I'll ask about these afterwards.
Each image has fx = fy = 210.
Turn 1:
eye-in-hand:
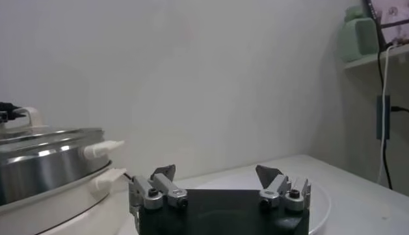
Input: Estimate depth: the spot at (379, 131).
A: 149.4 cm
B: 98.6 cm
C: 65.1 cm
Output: C
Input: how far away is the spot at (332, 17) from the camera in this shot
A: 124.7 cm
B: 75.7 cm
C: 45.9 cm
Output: B
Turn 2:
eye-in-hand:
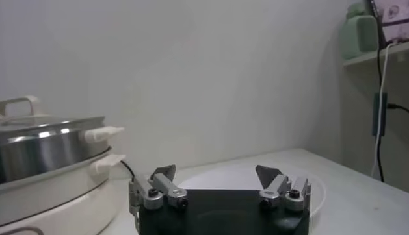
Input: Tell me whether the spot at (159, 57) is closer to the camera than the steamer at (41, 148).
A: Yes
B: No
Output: B
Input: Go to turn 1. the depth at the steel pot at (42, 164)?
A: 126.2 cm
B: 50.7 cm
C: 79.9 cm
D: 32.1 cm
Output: D
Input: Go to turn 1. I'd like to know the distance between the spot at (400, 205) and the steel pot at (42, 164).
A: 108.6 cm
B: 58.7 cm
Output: B
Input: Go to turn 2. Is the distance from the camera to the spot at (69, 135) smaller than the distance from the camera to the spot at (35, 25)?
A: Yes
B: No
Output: A
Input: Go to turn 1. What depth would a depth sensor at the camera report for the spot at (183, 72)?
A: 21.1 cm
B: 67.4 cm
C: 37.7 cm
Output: B
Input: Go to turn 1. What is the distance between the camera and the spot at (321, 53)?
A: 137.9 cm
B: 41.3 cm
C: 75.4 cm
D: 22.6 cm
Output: C
